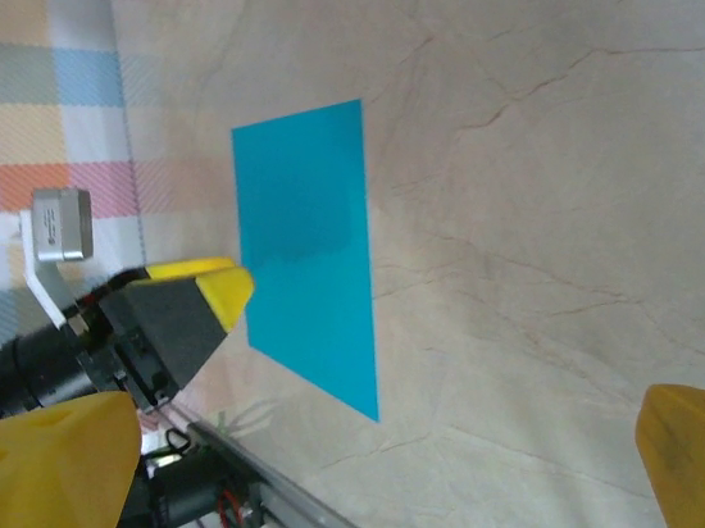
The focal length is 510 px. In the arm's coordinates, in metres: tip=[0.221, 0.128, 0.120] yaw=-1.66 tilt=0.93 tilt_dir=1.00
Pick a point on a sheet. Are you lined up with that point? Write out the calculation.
Sheet: pixel (312, 239)
Going straight down, the gripper lands at: (652, 313)
Gap right in the image ≈ -0.221 m
Gap up in the image ≈ 0.008 m
Image right, in the arm's axes = (cos(yaw), sin(yaw)) = (cos(-1.66), sin(-1.66)) = (-0.089, -0.996)
Image up, in the arm's axes = (-sin(yaw), cos(yaw)) = (0.996, -0.089)
Move = gap right × image right + gap up × image up = -0.221 × (-0.089, -0.996) + 0.008 × (0.996, -0.089) = (0.028, 0.219) m
New position = tip + move = (0.221, 0.128) + (0.028, 0.219) = (0.249, 0.347) m
Length of the move = √(0.028² + 0.219²) = 0.221 m
Lined up (within 0.02 m)? 0.221 ≥ 0.02, so no
